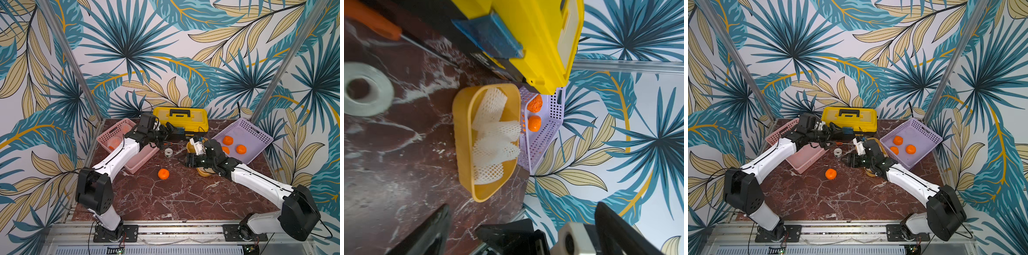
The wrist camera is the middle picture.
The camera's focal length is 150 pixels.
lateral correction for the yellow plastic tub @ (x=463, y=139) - left
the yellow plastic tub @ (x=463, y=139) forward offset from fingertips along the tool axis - 16.8 centimeters
